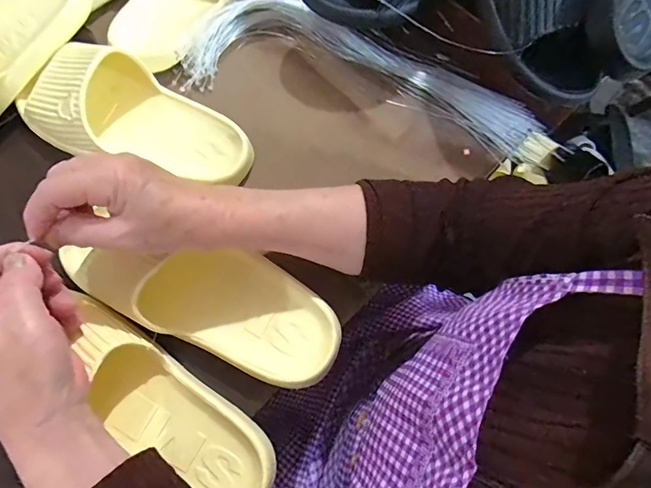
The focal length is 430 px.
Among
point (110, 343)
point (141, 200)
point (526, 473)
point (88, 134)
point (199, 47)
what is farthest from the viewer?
point (199, 47)

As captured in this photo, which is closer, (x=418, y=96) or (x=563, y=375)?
(x=563, y=375)

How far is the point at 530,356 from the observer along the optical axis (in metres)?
0.235

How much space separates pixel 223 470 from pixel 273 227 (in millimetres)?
189

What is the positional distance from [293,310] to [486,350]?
6.95 inches

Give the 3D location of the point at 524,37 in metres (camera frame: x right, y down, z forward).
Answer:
(0.166, -0.173, 0.355)

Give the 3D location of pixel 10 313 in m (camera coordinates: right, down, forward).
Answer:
(-0.180, 0.039, 0.248)

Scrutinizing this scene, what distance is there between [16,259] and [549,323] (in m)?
0.319

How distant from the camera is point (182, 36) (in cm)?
43.9

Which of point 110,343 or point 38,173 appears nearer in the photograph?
point 110,343

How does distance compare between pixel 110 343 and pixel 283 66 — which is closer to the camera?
pixel 110 343

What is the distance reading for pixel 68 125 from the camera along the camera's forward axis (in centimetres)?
38.5

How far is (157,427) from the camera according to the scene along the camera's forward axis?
0.339 m

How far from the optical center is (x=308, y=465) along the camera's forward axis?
1.667 ft

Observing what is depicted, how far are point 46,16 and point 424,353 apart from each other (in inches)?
18.72

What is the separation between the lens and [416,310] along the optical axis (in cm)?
53.2

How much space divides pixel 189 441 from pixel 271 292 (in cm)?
12.9

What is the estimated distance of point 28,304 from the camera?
25.6cm

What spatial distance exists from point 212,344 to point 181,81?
27.9 centimetres

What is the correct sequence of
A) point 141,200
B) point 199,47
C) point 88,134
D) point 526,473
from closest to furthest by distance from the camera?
point 526,473 → point 141,200 → point 88,134 → point 199,47

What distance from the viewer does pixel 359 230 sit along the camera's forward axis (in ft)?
1.087

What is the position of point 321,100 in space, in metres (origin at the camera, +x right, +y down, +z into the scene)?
(-0.004, -0.152, 0.452)

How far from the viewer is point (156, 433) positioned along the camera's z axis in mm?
338
